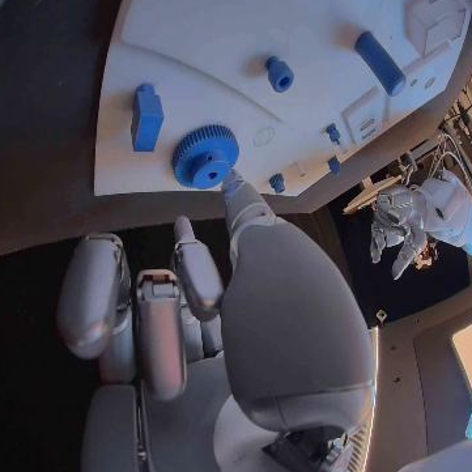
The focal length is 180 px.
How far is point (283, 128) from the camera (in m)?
0.15
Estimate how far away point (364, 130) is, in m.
0.19
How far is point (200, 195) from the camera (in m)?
0.23
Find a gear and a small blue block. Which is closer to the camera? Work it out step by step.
Gear: pixel (204, 156), depth ≈ 12.8 cm
Small blue block: pixel (145, 117), depth ≈ 6.8 cm
Compare the depths: 6.8 < 12.8
Answer: small blue block
